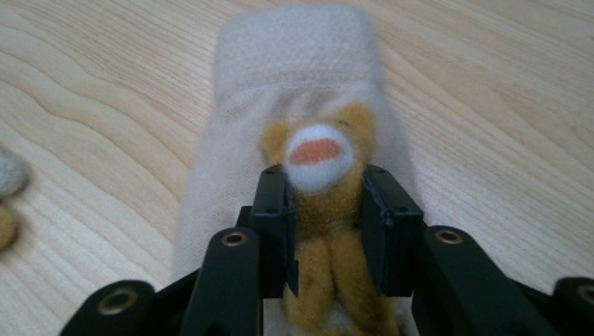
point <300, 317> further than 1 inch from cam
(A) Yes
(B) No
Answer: A
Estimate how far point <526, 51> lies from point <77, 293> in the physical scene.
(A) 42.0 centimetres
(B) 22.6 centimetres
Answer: B
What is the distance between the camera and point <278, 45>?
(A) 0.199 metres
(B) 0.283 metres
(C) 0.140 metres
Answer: C
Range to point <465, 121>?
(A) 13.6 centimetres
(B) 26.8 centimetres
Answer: A
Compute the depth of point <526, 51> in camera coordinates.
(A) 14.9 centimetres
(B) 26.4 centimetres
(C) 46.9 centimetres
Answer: A
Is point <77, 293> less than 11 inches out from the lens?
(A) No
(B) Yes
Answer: B
